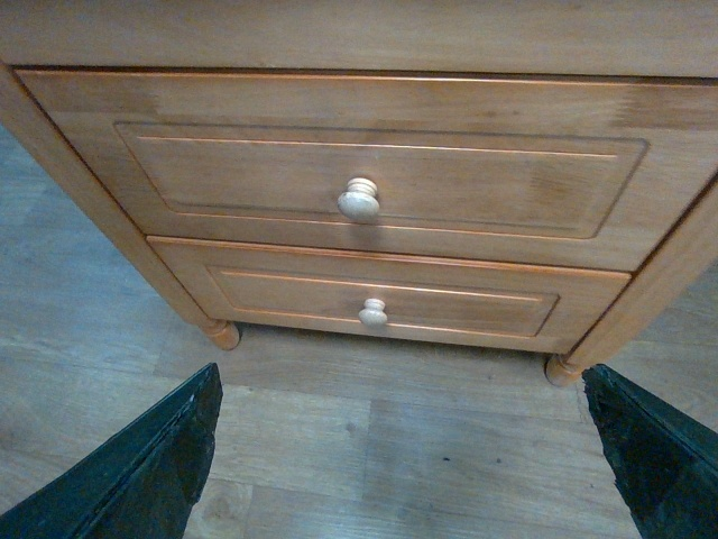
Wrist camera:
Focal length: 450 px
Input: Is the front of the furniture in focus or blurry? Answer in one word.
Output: Focus
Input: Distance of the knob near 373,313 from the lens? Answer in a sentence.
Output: It's 37.8 cm away.
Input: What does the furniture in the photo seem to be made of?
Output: It seems to be made of wood.
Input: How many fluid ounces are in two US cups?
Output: There are 16 fluid ounces in two US cups.
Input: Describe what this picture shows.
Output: A piece of furniture with round knobs on its closed drawers stands on a plank-patterned floor, with two dark gripper fingers at the lower corners.
